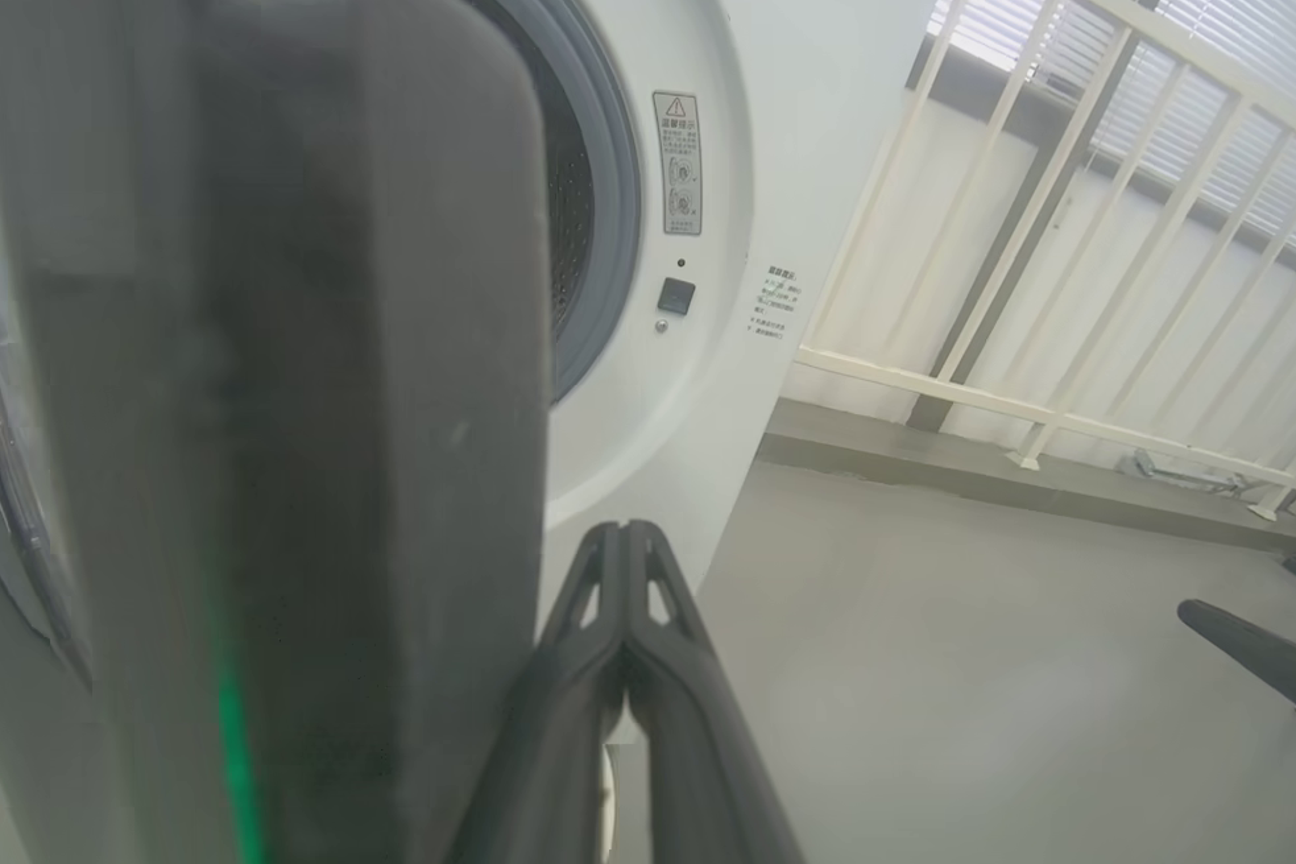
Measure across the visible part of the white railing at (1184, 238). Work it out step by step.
True span ≈ 81.8 cm
Endpoints: (1092, 436), (1258, 82)
Span in pixels = √((1258 − 1092)² + (436 − 82)²) = 391 px
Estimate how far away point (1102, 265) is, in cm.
144.8
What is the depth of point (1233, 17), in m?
1.146
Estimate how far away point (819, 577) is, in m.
1.095
